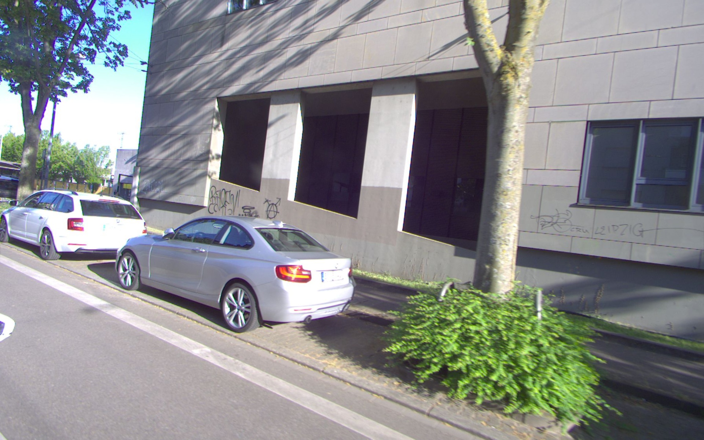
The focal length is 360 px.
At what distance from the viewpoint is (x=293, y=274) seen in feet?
14.5

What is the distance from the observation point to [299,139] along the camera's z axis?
11612 mm

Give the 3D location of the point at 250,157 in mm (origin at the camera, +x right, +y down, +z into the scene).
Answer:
(-5834, -3952, 20595)

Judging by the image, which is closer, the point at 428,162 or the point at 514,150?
the point at 514,150

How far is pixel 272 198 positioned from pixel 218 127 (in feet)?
13.0

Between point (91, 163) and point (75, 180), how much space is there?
4930mm

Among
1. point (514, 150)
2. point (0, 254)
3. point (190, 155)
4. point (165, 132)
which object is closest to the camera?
point (514, 150)

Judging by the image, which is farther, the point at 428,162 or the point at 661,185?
the point at 428,162

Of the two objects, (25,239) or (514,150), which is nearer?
(514,150)

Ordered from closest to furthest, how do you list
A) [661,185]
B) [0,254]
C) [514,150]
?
1. [514,150]
2. [661,185]
3. [0,254]

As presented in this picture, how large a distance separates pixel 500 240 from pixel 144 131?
1626 cm

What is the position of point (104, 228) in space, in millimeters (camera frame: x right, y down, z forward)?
(-5246, -17, 7616)

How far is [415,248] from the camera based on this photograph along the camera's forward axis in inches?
363

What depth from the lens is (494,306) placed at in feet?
13.1

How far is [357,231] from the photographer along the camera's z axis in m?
10.1

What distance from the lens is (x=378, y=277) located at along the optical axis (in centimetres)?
944

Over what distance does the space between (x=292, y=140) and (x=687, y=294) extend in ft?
33.4

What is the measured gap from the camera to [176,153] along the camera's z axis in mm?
14344

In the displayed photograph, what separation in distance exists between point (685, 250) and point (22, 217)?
538 inches

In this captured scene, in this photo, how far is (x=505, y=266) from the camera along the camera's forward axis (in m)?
4.05

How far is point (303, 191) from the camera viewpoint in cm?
1974

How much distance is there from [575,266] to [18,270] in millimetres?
10652

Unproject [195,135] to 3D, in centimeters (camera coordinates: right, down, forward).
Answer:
(-604, -346, 1384)
